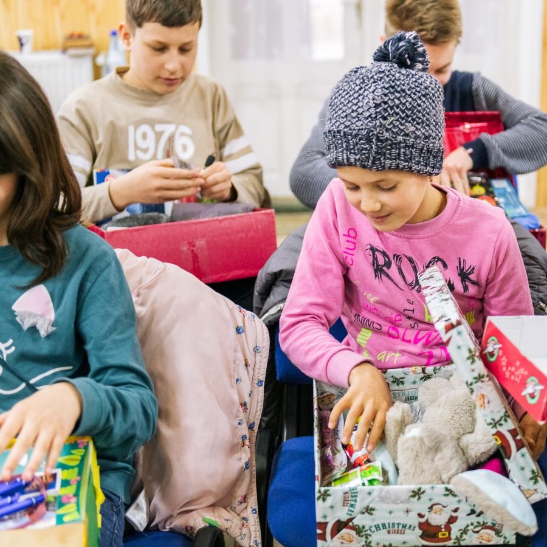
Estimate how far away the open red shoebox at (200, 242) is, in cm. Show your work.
Edges: (103, 236), (275, 213)
Real span ≈ 35.0 cm
Span in pixels = √((275 − 103)² + (236 − 213)²) = 174 px
Focal length ≈ 770 px
Distance = focal length × real span ÷ span in pixels = 770 × 35.0 ÷ 174 = 154.9 cm
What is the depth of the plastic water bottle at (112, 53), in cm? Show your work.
Edges: (116, 30), (106, 76)
Real span ≈ 23.3 cm
Span in pixels = √((116 − 106)² + (76 − 30)²) = 47 px
Distance = focal length × real span ÷ span in pixels = 770 × 23.3 ÷ 47 = 381.7 cm
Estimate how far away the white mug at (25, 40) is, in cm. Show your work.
Edges: (24, 29), (24, 53)
Real span ≈ 12.2 cm
Span in pixels = 53 − 29 = 24 px
Distance = focal length × real span ÷ span in pixels = 770 × 12.2 ÷ 24 = 391.4 cm
